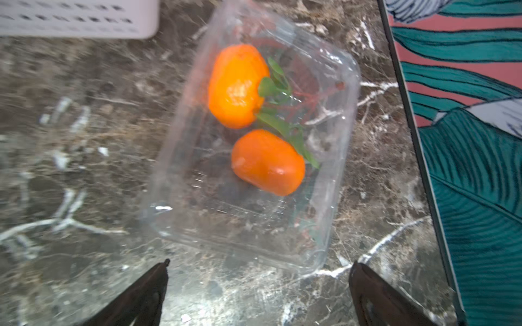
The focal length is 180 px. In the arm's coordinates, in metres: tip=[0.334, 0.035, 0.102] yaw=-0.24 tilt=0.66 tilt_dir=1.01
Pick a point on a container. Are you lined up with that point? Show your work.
Container: pixel (204, 208)
Going straight down, the gripper lands at: (237, 236)
Error right in the picture ≈ -0.034 m
Error up in the picture ≈ 0.026 m
Picture right, in the arm's axes = (cos(yaw), sin(yaw)) = (cos(-0.24), sin(-0.24)) = (0.971, -0.238)
Picture up, in the arm's axes = (-sin(yaw), cos(yaw)) = (0.238, 0.971)
Move = error right × picture right + error up × picture up = -0.034 × (0.971, -0.238) + 0.026 × (0.238, 0.971) = (-0.027, 0.033) m
Goal = tip + move = (0.334, 0.035) + (-0.027, 0.033) = (0.307, 0.068) m
Length of the move = √((-0.027)² + 0.033²) = 0.043 m
Lined up (within 0.02 m)? 0.043 ≥ 0.02, so no
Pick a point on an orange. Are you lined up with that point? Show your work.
Orange: pixel (240, 69)
Going straight down, the gripper lands at: (237, 236)
Error right in the picture ≈ -0.008 m
Error up in the picture ≈ 0.132 m
Picture right, in the arm's axes = (cos(yaw), sin(yaw)) = (cos(-0.24), sin(-0.24)) = (0.971, -0.238)
Picture up, in the arm's axes = (-sin(yaw), cos(yaw)) = (0.238, 0.971)
Move = error right × picture right + error up × picture up = -0.008 × (0.971, -0.238) + 0.132 × (0.238, 0.971) = (0.024, 0.130) m
Goal = tip + move = (0.334, 0.035) + (0.024, 0.130) = (0.358, 0.165) m
Length of the move = √(0.024² + 0.130²) = 0.132 m
Lined up (within 0.02 m)? 0.132 ≥ 0.02, so no
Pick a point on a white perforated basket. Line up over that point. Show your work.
White perforated basket: pixel (62, 18)
Going straight down, the gripper lands at: (237, 236)
Error right in the picture ≈ -0.156 m
Error up in the picture ≈ 0.176 m
Picture right, in the arm's axes = (cos(yaw), sin(yaw)) = (cos(-0.24), sin(-0.24)) = (0.971, -0.238)
Picture up, in the arm's axes = (-sin(yaw), cos(yaw)) = (0.238, 0.971)
Move = error right × picture right + error up × picture up = -0.156 × (0.971, -0.238) + 0.176 × (0.238, 0.971) = (-0.110, 0.208) m
Goal = tip + move = (0.334, 0.035) + (-0.110, 0.208) = (0.224, 0.243) m
Length of the move = √((-0.110)² + 0.208²) = 0.235 m
Already lined up (within 0.02 m)? 0.235 ≥ 0.02, so no
